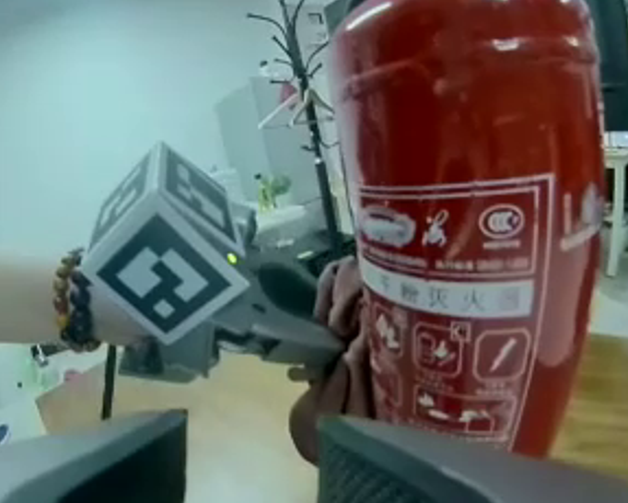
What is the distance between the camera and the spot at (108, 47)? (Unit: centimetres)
Approximately 178.8 centimetres.

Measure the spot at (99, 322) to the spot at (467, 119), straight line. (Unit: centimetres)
Somewhere around 22.4 centimetres.

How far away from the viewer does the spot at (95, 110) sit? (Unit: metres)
Roughly 1.841 metres from the viewpoint.

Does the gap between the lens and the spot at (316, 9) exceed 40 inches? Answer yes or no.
yes

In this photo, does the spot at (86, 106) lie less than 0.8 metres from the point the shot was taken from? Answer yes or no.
no

